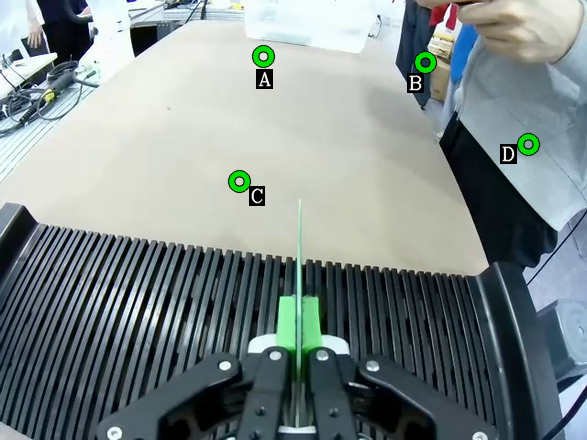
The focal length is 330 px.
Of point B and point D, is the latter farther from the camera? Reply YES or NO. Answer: NO
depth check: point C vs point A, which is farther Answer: Point A
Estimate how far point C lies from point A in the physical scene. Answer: 0.425 meters
